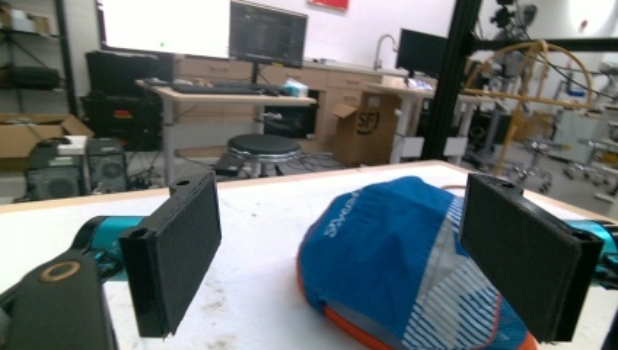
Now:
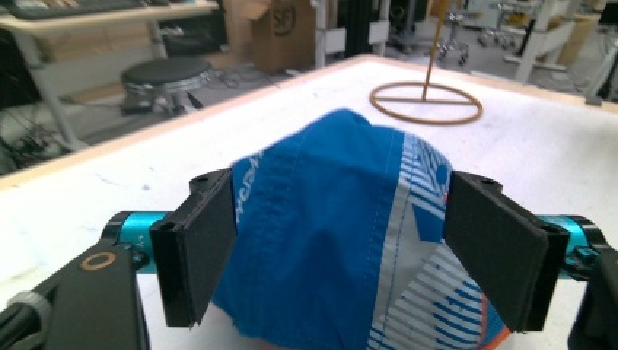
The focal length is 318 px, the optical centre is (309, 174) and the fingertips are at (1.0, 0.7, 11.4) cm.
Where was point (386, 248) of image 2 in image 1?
[432, 253]
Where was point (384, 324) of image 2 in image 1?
[424, 301]
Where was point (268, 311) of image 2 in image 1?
[349, 282]
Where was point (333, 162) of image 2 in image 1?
[406, 199]
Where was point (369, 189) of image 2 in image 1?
[426, 217]
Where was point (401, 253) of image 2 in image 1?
[442, 258]
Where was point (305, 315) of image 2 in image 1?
[372, 288]
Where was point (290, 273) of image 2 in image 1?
[369, 258]
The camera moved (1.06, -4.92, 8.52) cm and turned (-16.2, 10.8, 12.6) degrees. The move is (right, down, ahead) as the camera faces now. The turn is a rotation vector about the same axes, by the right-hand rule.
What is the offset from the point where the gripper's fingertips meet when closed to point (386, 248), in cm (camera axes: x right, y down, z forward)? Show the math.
In image 1: (432, 253)
Lens distortion: small
With the camera's turn undone = (432, 253) rotated by (16.2, -10.8, -12.6) degrees = (369, 140)
Shift in y = 140 - 248 = -108 px
Pixels from centre = 140 - 174 = -34 px
Depth = (focal length × move down - pixels from centre × move ahead) / shift = (318 × (-4.92) - (-34) × 8.52) / (-108) = (-1564.56 - (-289.68)) / (-108) = -1274.88 / (-108) = 11.8 cm
Right of the camera = (x - centre x) × depth / focal length = (386 - 309) × 11.8 / 318 = 2.9 cm
Down from the camera = (y - centre y) × depth / focal length = (248 - 174) × 11.8 / 318 = 2.7 cm
Offset = (right, down, depth) - fingertips = (2.9, 2.7, 11.8) - (1.0, 0.7, 11.4) = (1.9, 2.0, 0.4) cm
Between the fingers? no
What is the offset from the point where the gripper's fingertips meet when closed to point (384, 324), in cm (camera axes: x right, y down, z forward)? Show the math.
In image 1: (424, 301)
Lens distortion: small
With the camera's turn undone = (424, 301) rotated by (16.2, -10.8, -12.6) degrees = (368, 183)
Shift in y = 183 - 324 = -141 px
Pixels from centre = 183 - 174 = 9 px
Depth = (focal length × move down - pixels from centre × move ahead) / shift = (318 × (-4.92) - 9 × 8.52) / (-141) = (-1564.56 - 76.68) / (-141) = -1641.24 / (-141) = 11.6 cm
Right of the camera = (x - centre x) × depth / focal length = (384 - 309) × 11.6 / 318 = 2.7 cm
Down from the camera = (y - centre y) × depth / focal length = (324 - 174) × 11.6 / 318 = 5.5 cm
Offset = (right, down, depth) - fingertips = (2.7, 5.5, 11.6) - (1.0, 0.7, 11.4) = (1.7, 4.8, 0.2) cm
Between the fingers? no
